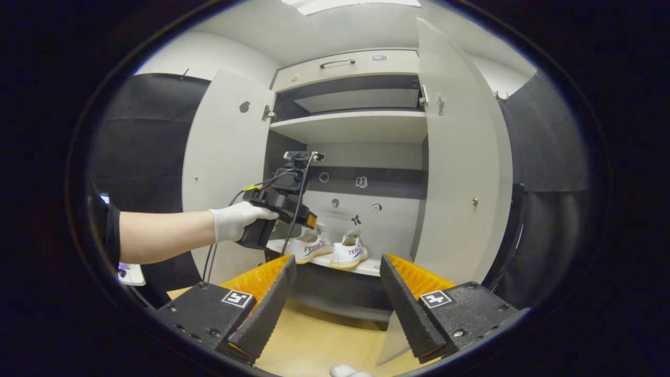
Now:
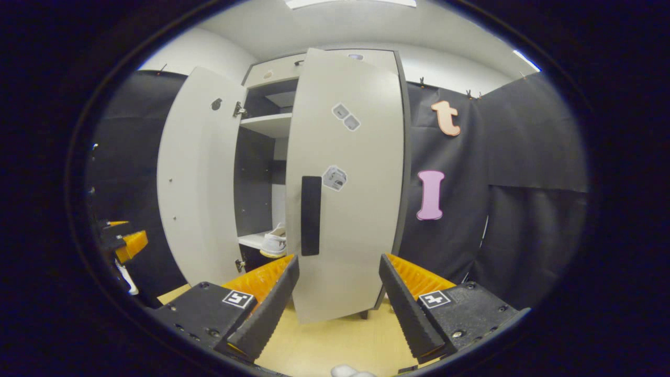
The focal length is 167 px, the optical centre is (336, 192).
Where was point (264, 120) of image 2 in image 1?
[294, 123]
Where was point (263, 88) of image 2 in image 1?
[291, 92]
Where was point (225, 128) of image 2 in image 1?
[254, 131]
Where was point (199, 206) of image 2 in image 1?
[224, 206]
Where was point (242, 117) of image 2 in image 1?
[271, 120]
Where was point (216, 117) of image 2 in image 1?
[244, 119]
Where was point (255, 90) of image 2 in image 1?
[283, 94]
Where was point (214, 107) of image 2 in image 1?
[242, 109]
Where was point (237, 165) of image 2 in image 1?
[267, 168]
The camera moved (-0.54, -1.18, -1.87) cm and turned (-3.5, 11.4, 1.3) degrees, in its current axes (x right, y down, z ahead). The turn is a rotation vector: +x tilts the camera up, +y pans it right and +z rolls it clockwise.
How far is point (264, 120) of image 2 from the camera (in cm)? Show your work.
Same point in image 1: (294, 123)
Lens distortion: too large to triangulate
Depth by eye ≈ 44.9 cm
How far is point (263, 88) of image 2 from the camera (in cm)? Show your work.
Same point in image 1: (291, 92)
Lens distortion: too large to triangulate
Depth by eye ≈ 44.5 cm
